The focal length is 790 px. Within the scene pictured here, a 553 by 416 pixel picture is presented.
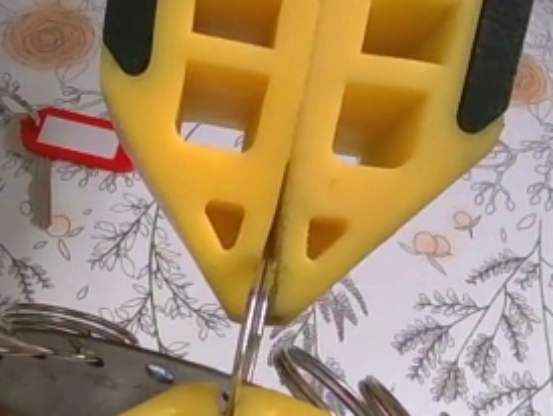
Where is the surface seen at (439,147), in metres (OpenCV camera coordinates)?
(0.020, -0.008, 0.098)

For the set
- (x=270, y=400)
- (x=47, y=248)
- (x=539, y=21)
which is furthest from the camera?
(x=539, y=21)

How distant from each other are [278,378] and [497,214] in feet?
0.372

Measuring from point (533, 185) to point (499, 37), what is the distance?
0.237 metres

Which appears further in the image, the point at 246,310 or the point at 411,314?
the point at 411,314

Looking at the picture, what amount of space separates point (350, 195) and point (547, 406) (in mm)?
195

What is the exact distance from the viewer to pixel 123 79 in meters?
0.093

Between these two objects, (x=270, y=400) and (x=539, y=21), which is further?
(x=539, y=21)

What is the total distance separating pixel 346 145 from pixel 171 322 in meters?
0.163

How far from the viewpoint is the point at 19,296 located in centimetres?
25.4

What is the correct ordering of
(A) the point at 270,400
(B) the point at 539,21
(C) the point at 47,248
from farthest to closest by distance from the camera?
1. (B) the point at 539,21
2. (C) the point at 47,248
3. (A) the point at 270,400

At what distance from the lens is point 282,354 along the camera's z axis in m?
0.248

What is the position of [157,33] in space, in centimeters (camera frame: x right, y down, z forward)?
(-1.4, -2.1, 9.2)

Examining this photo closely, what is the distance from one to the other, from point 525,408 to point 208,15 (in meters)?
0.206

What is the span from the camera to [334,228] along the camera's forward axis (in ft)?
0.330

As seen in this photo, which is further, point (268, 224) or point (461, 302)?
point (461, 302)

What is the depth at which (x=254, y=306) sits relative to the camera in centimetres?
9.9

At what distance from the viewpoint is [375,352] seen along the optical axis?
0.265 meters

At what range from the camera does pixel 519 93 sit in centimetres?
35.1

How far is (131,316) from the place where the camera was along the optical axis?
257mm

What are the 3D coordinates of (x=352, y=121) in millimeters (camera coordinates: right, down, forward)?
(10, -11, 103)

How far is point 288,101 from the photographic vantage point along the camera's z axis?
0.095m

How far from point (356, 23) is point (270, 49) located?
1.1 cm
